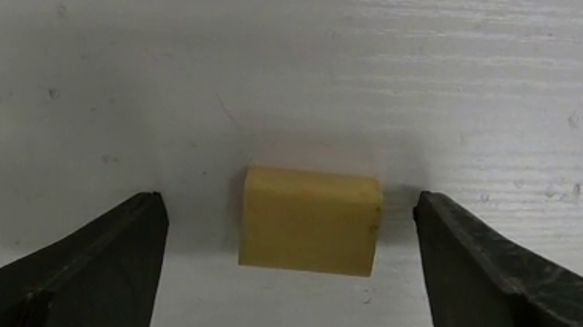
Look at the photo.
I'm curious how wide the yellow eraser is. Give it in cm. Probably around 3.3 cm.
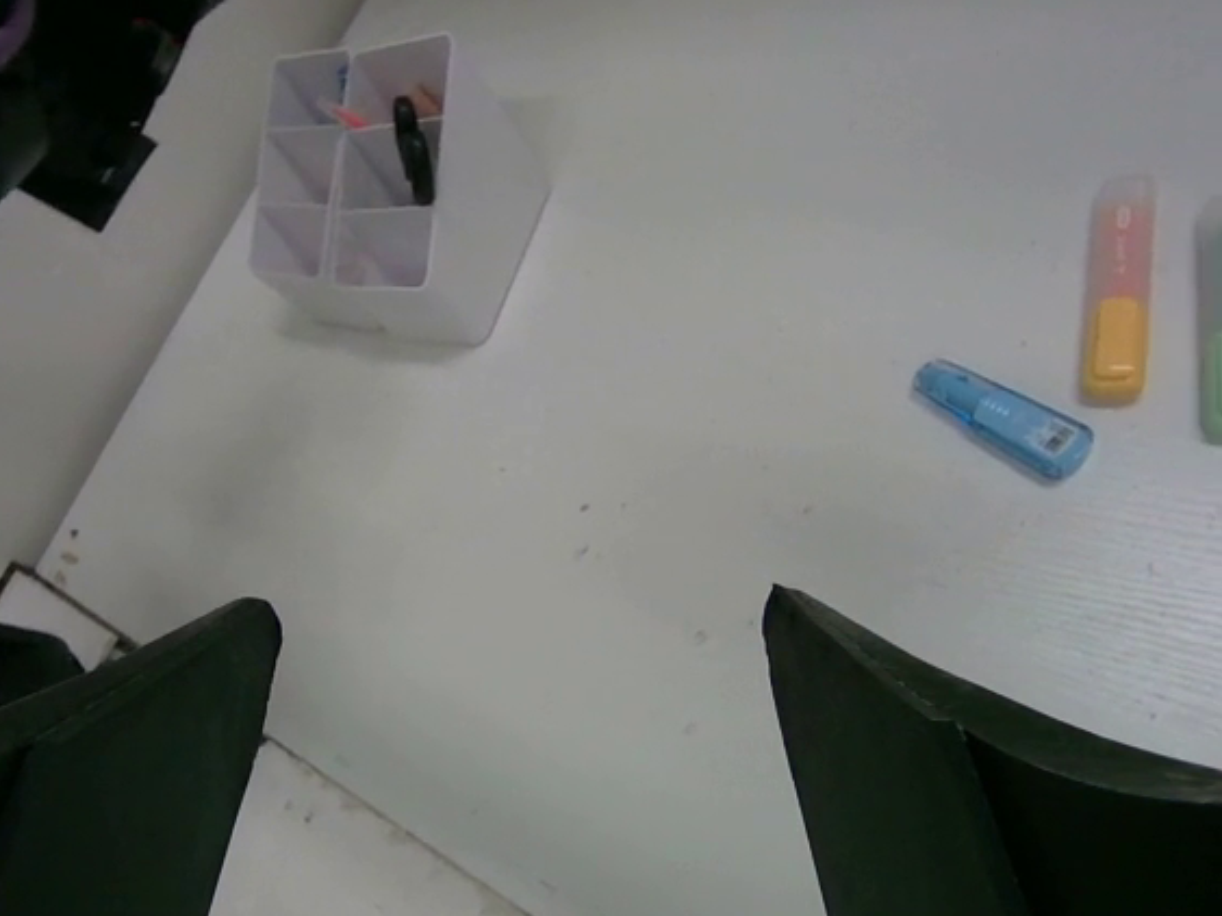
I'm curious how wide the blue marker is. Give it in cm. Probably around 2.6 cm.
